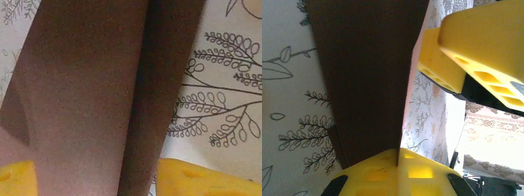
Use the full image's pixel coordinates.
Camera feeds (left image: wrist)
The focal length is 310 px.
remaining TCP advance to the bent sheet at column 91, row 67: 13 millimetres
alignment offset from the gripper's centerline to the bent sheet at column 91, row 67: left by 2 millimetres and up by 30 millimetres
